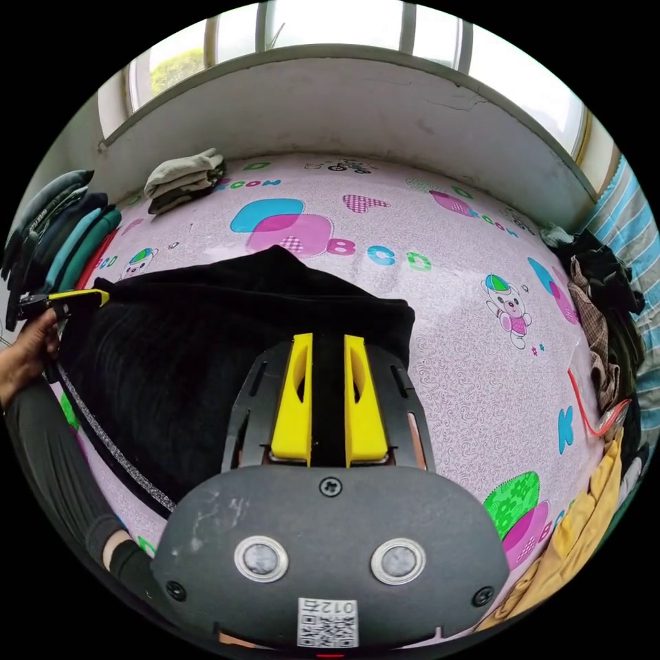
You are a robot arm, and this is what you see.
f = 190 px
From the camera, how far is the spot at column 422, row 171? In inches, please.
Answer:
20.5 inches
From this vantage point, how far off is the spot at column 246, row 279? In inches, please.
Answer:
8.3 inches
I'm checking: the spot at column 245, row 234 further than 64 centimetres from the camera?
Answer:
no
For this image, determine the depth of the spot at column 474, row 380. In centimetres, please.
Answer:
18.9 centimetres
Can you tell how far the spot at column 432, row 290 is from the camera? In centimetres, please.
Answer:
24.5 centimetres
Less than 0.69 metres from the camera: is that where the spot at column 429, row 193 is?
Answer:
yes
